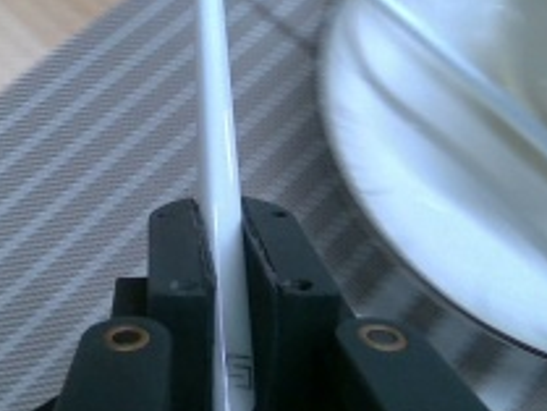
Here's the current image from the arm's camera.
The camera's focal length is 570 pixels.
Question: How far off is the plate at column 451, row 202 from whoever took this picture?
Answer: approx. 8.6 inches

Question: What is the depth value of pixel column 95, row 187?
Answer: approx. 7.8 inches

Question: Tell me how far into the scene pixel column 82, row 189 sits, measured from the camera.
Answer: approx. 7.8 inches

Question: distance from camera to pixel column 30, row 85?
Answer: approx. 8.2 inches

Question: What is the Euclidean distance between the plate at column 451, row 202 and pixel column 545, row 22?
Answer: approx. 2.6 inches

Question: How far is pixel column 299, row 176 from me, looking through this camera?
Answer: approx. 8.6 inches

